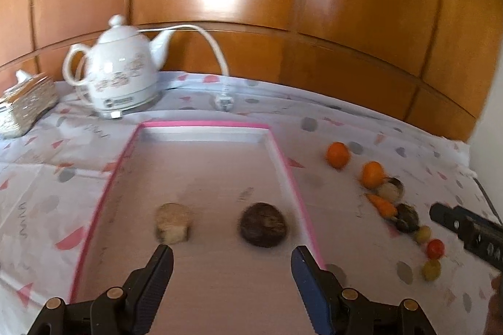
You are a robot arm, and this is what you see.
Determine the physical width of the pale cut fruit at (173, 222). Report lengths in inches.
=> 1.2
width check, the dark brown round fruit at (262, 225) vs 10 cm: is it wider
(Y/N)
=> N
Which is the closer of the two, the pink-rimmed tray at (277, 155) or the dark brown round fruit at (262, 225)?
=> dark brown round fruit
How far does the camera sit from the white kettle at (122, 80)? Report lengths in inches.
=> 12.7
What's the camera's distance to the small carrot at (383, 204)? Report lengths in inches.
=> 9.6
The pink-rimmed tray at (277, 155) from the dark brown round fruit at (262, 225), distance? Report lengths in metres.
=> 0.109
